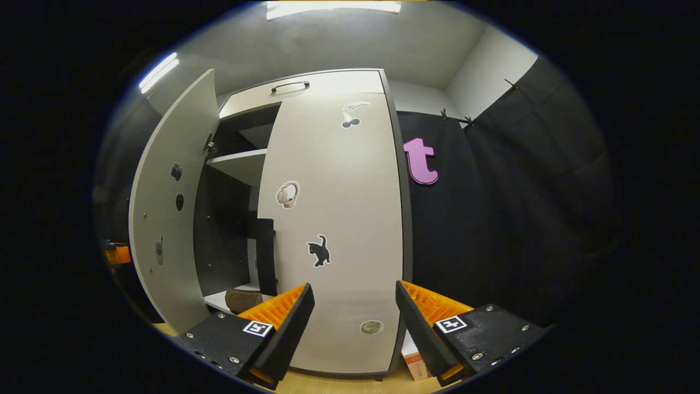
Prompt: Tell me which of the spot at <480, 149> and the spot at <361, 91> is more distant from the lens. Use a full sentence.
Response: Depth comparison of the spot at <480, 149> and the spot at <361, 91>: the farther is the spot at <480, 149>.

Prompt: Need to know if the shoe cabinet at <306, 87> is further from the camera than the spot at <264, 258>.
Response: Yes

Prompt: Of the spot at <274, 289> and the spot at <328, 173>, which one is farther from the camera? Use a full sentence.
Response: Of the spot at <328, 173> and the spot at <274, 289>, the one sitting further away is the spot at <328, 173>.

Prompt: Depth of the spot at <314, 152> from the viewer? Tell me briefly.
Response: The scene depth at the spot at <314, 152> is 32.4 centimeters.

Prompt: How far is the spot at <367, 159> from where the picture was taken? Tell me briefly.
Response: The spot at <367, 159> sits 31.4 centimeters from the camera.

